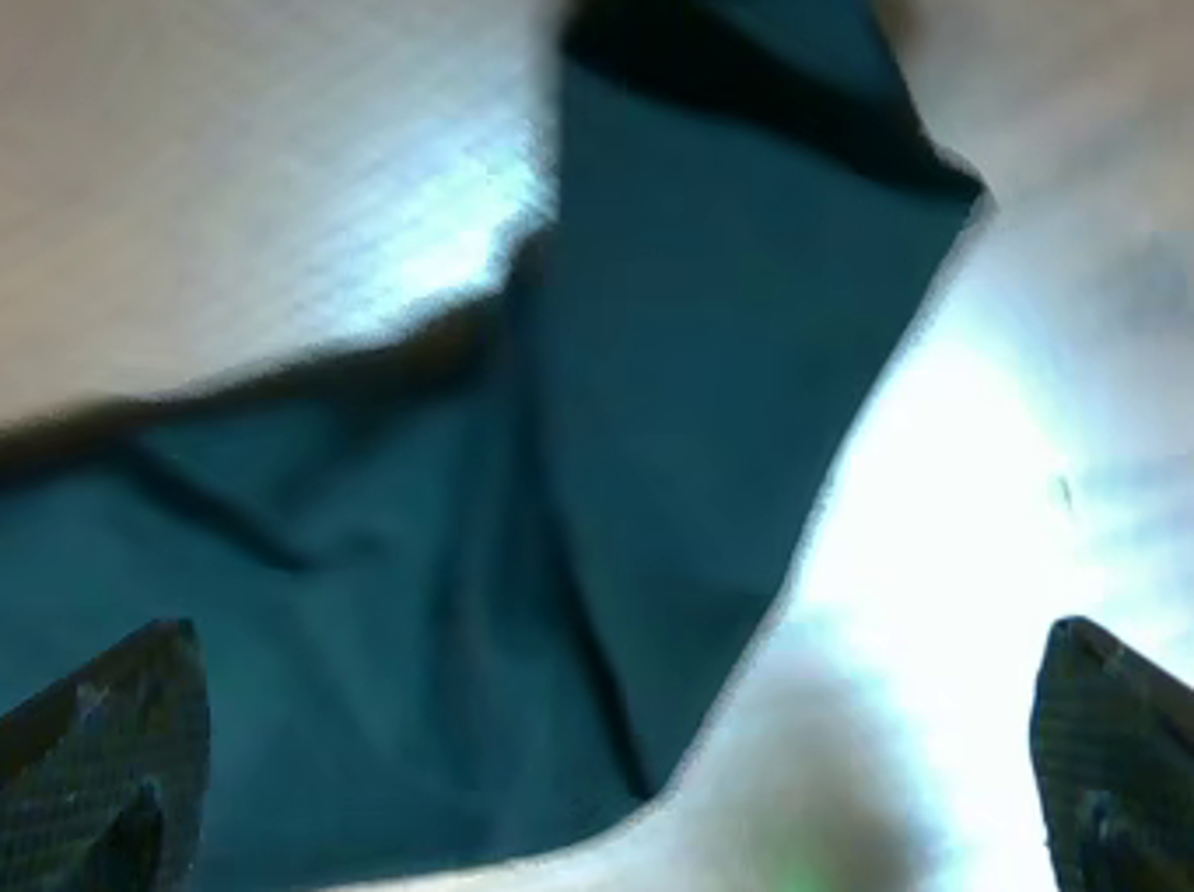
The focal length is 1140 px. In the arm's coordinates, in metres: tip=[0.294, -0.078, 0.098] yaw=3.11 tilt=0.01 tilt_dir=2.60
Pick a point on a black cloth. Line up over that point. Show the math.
Black cloth: at (467, 540)
Where the gripper would land: (616, 248)
Offset right in the picture ≈ -0.028 m
Offset up in the picture ≈ -0.063 m
Picture right, in the arm's axes = (cos(yaw), sin(yaw)) = (cos(3.11), sin(3.11)) = (-1.000, 0.032)
Picture up, in the arm's axes = (-sin(yaw), cos(yaw)) = (-0.032, -1.000)
Move = offset right · picture right + offset up · picture up = -0.028 · (-1.000, 0.032) + (-0.063) · (-0.032, -1.000) = (0.030, 0.062) m
New position = tip + move = (0.294, -0.078) + (0.030, 0.062) = (0.324, -0.016) m
Distance to move = √(0.030² + 0.062²) = 0.069 m
Already lined up (within 0.02 m)? 0.069 ≥ 0.02, so no
